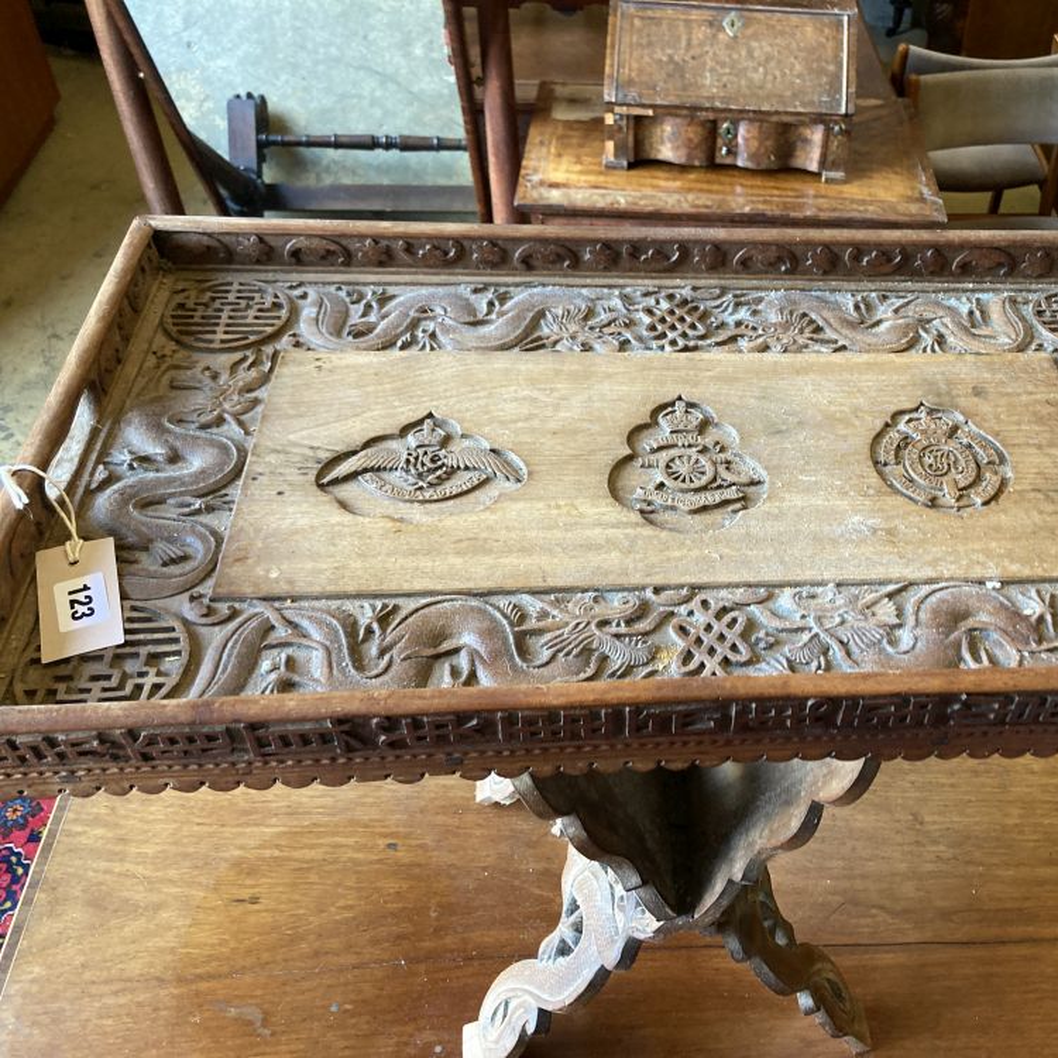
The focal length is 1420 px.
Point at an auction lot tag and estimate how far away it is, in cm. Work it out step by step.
Position in the image: (78, 600)
Edge pixels: (71, 656), (86, 540)
Apparent span = sqrt((86 - 71)**2 + (656 - 540)**2) = 117 px
True span ~ 6.3 cm
Distance = focal length * true span / apparent span = 1420 * 6.3 / 117 = 76.5 cm
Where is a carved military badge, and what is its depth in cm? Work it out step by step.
Position in the image: (428, 463)
Edge pixels: (320, 469), (524, 466)
Apparent span = sqrt((524 - 320)**2 + (469 - 466)**2) = 204 px
True span ~ 12.4 cm
Distance = focal length * true span / apparent span = 1420 * 12.4 / 204 = 86.3 cm
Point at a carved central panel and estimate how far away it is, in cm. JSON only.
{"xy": [666, 477], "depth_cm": 87.3}
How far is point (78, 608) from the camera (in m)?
0.762
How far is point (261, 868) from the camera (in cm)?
111.1
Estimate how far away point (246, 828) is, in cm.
113.7
